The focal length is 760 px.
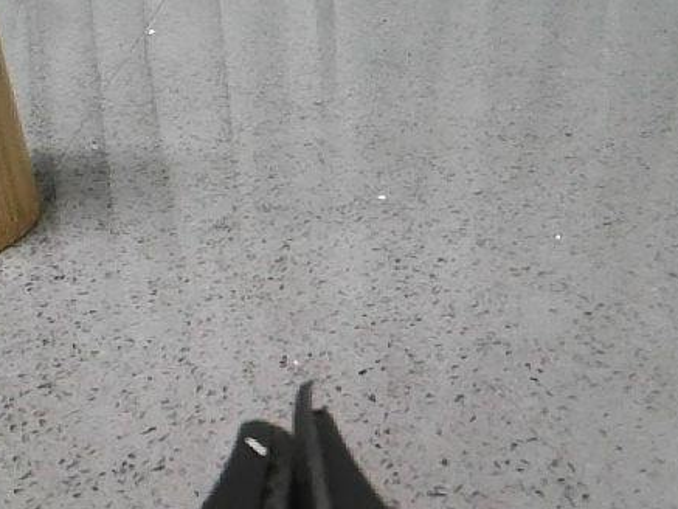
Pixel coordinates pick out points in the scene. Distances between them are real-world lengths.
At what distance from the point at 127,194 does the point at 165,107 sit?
0.104 metres

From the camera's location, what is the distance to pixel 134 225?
0.979ft

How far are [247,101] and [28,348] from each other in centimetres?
21.9

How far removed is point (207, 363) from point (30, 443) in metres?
0.054

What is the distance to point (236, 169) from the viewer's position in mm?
341

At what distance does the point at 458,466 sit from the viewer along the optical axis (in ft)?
0.624

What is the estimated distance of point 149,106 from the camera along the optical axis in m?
0.413

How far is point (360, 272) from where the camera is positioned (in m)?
0.266

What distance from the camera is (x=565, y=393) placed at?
212 millimetres

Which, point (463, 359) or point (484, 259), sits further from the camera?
point (484, 259)

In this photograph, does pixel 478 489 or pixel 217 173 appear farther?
pixel 217 173

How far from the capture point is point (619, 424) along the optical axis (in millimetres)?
202

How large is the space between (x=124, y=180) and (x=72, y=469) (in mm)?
172

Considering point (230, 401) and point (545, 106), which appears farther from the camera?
point (545, 106)

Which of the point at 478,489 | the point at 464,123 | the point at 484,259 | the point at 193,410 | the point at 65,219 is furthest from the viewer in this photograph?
the point at 464,123

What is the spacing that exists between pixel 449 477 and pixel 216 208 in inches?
6.35

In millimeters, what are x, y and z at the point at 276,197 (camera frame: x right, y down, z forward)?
(-26, -24, 316)

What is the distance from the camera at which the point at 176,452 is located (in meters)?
0.195

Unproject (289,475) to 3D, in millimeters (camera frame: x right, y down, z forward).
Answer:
(-6, 27, 94)

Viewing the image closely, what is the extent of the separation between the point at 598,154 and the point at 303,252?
0.477 feet

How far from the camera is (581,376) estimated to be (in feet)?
0.717

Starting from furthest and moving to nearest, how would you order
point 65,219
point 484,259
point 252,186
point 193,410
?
point 252,186 → point 65,219 → point 484,259 → point 193,410

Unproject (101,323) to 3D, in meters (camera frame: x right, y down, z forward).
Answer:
(-0.077, 0.022, 0.243)
